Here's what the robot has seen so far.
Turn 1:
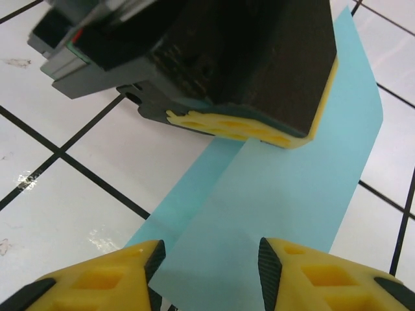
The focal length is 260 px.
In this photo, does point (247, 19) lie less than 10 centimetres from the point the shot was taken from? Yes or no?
Yes.
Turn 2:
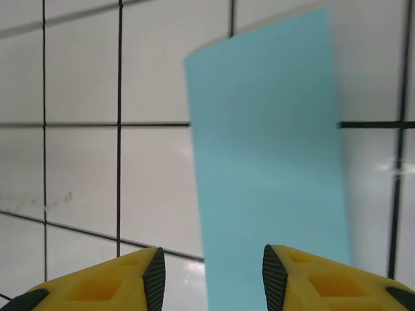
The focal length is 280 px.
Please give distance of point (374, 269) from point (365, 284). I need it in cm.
My estimate is 11 centimetres.
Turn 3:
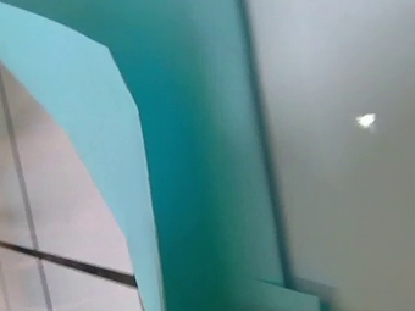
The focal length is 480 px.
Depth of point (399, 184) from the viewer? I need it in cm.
Depth: 6 centimetres.
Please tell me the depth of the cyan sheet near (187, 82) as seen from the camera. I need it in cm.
The depth is 9 centimetres.
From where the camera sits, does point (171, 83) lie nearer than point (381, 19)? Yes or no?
No.
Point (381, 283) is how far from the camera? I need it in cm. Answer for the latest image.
About 7 centimetres.
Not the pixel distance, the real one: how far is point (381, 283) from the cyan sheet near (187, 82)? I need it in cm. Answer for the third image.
That's roughly 5 centimetres.
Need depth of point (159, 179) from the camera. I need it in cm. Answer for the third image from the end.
Estimated at 15 centimetres.
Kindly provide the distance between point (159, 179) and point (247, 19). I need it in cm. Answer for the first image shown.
My estimate is 10 centimetres.
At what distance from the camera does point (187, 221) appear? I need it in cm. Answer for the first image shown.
The depth is 14 centimetres.
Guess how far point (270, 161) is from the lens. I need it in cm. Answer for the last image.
Roughly 8 centimetres from the viewpoint.
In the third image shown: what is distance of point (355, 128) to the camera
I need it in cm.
7 centimetres, roughly.
